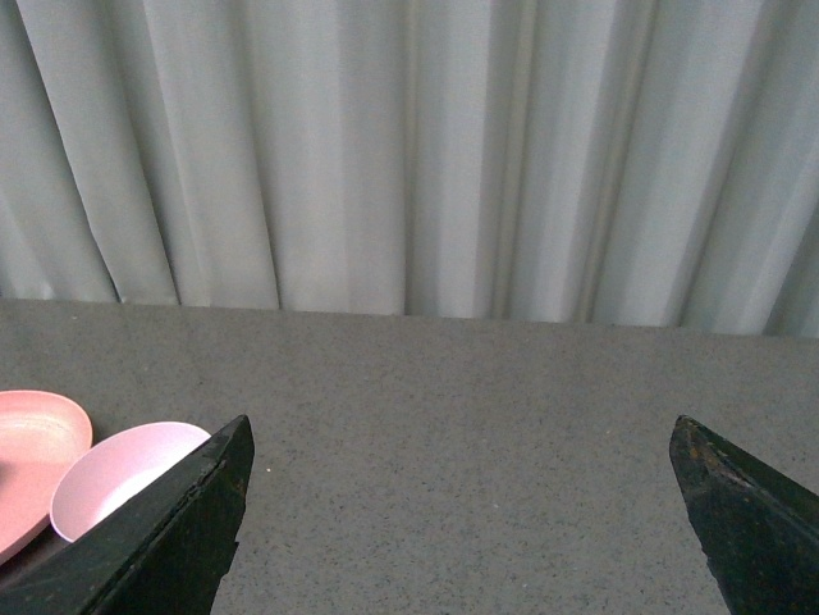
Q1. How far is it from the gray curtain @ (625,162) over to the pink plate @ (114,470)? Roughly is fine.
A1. 26 inches

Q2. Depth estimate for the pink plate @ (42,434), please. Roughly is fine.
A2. 20 inches

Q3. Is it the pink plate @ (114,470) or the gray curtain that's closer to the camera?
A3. The pink plate

